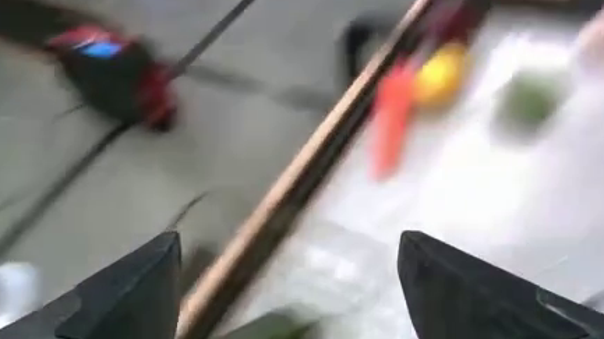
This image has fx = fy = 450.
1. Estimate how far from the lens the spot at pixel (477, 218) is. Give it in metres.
0.43
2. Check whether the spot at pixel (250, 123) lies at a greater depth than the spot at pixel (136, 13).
No.
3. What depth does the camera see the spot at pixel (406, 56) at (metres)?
0.58
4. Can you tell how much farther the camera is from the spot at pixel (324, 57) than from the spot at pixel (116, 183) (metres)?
0.25
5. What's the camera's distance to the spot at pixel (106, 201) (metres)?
1.57
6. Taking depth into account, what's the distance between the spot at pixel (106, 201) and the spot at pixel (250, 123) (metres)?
0.60
